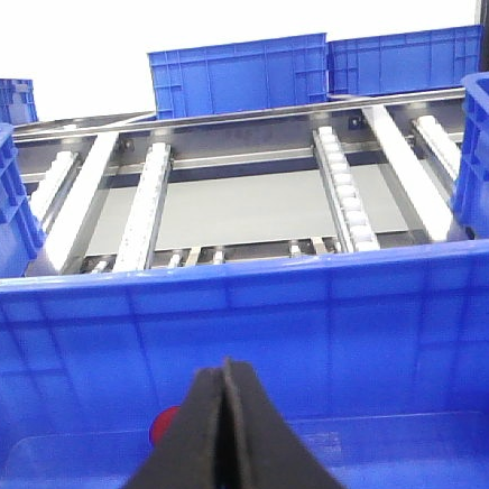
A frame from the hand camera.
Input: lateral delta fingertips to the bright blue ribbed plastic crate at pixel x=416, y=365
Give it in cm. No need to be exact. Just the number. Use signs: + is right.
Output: +15
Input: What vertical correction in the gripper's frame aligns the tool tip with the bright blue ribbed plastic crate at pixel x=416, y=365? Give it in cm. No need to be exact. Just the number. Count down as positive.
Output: +15
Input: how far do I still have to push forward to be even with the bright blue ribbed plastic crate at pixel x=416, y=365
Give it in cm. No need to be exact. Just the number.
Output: 27
